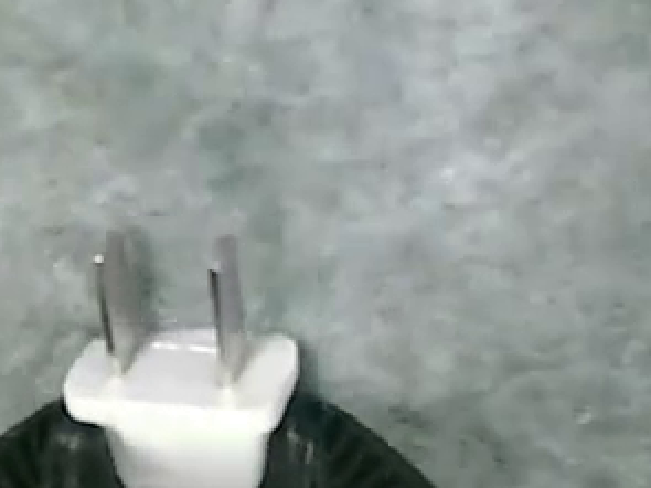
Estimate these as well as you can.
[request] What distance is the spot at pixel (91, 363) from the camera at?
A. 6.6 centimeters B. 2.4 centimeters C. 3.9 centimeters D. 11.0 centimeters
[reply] D
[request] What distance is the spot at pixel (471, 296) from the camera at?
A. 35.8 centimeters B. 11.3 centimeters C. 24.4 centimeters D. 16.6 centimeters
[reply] B
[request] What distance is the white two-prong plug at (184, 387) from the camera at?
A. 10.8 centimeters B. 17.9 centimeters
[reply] A
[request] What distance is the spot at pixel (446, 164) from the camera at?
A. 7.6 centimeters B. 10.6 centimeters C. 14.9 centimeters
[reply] B
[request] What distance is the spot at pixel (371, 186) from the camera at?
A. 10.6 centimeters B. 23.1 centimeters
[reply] A
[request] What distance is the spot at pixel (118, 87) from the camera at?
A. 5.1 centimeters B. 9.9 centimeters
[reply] B
